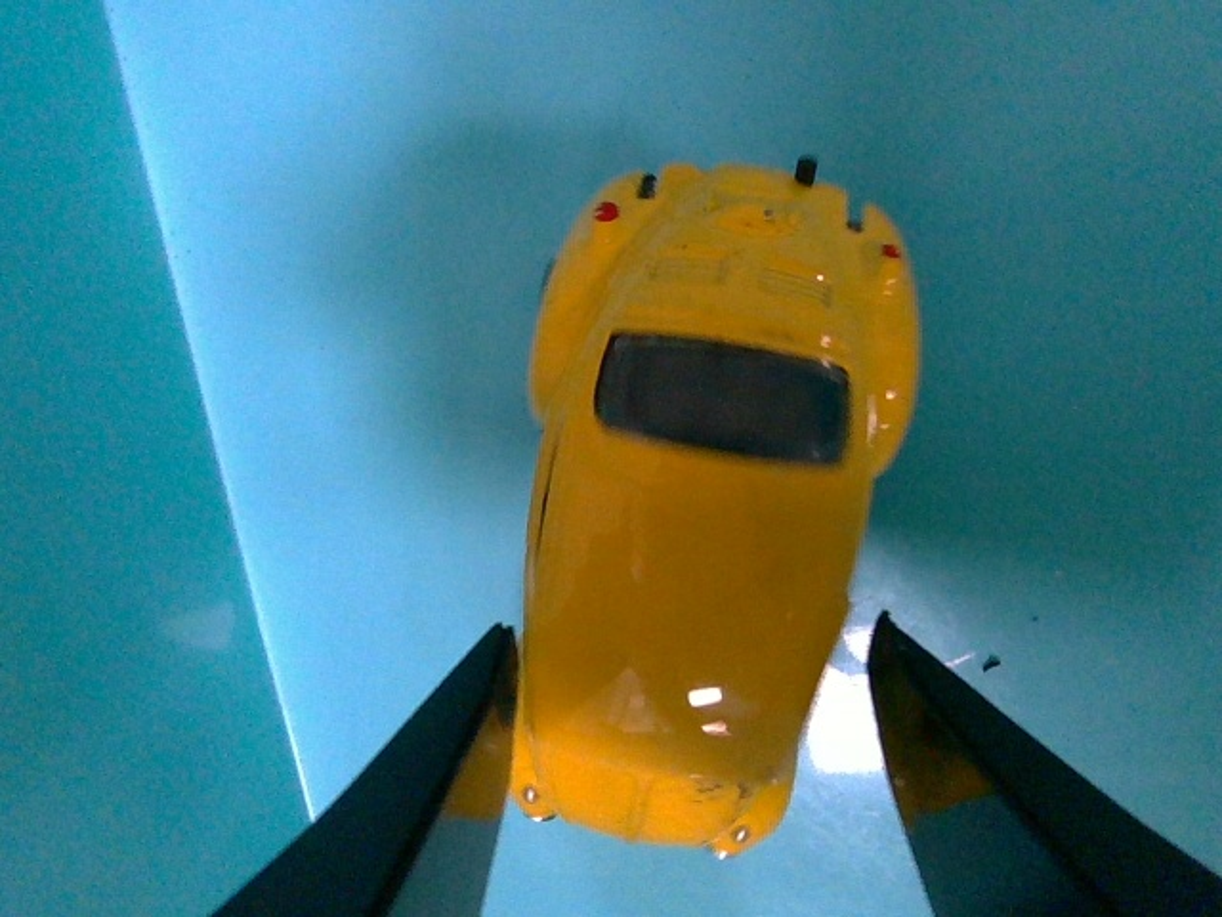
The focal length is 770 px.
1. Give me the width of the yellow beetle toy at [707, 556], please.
Maybe 3.7 centimetres.
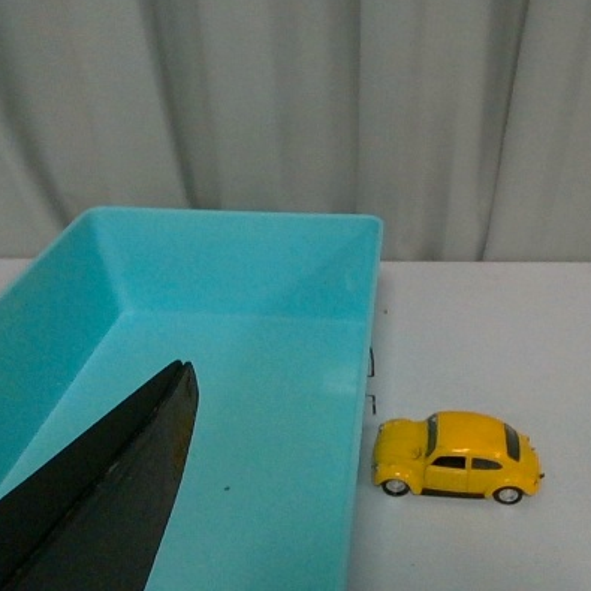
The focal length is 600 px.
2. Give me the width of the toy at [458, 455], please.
Maybe 5.1 centimetres.
